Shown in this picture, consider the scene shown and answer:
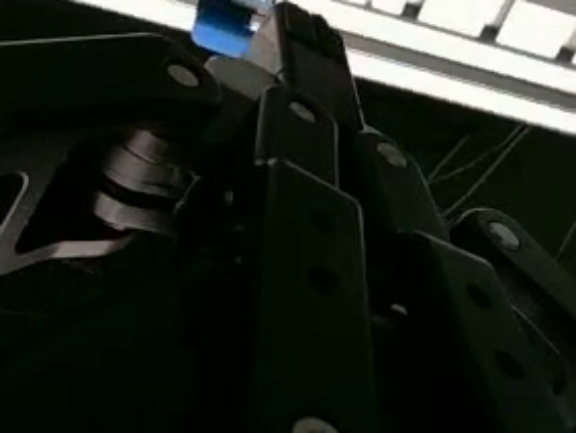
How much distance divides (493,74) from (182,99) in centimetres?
32.4

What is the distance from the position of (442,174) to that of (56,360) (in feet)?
4.82

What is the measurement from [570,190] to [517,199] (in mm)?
97

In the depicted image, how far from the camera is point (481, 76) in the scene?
15.90 inches

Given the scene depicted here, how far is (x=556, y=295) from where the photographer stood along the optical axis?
11.8 cm

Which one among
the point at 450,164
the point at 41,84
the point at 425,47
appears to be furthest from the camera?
the point at 450,164

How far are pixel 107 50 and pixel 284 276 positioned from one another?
0.145ft

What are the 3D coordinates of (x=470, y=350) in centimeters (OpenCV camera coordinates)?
(1.9, 1.4, 8.8)

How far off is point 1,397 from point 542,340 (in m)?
0.07

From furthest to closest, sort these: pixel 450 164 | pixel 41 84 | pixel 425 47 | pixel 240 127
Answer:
pixel 450 164 > pixel 425 47 > pixel 240 127 > pixel 41 84

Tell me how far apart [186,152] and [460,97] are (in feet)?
1.03

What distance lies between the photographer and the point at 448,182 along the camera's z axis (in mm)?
1517

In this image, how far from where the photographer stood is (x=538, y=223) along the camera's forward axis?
1.59 metres

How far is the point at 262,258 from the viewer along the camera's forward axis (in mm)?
85

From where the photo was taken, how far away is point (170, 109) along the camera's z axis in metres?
0.11

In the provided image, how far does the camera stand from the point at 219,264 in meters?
0.09

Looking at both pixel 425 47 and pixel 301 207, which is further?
pixel 425 47

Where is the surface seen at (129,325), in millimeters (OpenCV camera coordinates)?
(-15, 11, 80)

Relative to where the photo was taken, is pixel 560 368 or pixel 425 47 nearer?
pixel 560 368

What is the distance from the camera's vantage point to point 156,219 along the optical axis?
113 millimetres

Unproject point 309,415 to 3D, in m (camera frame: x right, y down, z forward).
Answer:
(0.002, 0.017, 0.072)

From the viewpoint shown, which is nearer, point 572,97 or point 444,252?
point 444,252

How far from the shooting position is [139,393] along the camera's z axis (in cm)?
7.3
